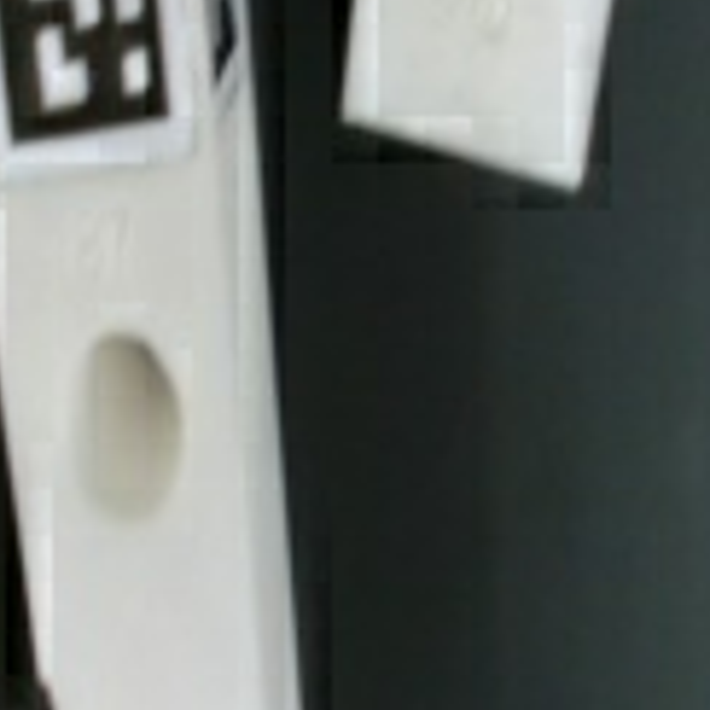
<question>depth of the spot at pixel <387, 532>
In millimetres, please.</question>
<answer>158 mm</answer>
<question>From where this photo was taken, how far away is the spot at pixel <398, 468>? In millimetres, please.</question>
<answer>156 mm</answer>
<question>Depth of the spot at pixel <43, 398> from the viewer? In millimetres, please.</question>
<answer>122 mm</answer>
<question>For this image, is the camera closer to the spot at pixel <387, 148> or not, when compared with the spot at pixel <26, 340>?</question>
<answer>No</answer>
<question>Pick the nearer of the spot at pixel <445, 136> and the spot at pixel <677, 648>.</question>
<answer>The spot at pixel <445, 136></answer>
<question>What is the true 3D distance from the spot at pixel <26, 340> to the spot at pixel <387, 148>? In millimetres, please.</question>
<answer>56 mm</answer>
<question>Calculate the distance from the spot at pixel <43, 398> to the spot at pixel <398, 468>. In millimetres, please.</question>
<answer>59 mm</answer>
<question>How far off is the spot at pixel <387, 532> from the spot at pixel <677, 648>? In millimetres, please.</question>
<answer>53 mm</answer>
